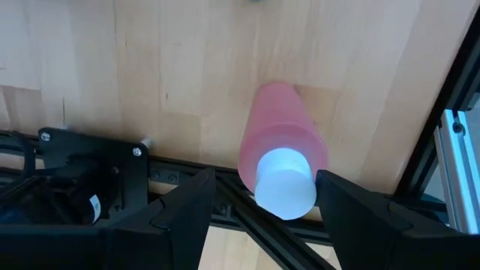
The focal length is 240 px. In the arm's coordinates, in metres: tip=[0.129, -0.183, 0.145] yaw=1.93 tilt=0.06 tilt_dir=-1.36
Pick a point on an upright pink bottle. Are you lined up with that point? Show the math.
Upright pink bottle: pixel (281, 146)
Going straight down, the gripper lands at: (264, 179)
Error right in the picture ≈ 0.009 m
Error up in the picture ≈ 0.009 m
Picture right, in the arm's axes = (cos(yaw), sin(yaw)) = (cos(1.93), sin(1.93)) = (-0.352, 0.936)
Picture up, in the arm's axes = (-sin(yaw), cos(yaw)) = (-0.936, -0.352)
Move = error right × picture right + error up × picture up = 0.009 × (-0.352, 0.936) + 0.009 × (-0.936, -0.352) = (-0.012, 0.005) m
New position = tip + move = (0.129, -0.183) + (-0.012, 0.005) = (0.117, -0.178) m
Length of the move = √((-0.012)² + 0.005²) = 0.013 m
Lined up (within 0.02 m)? 0.013 < 0.02, so yes
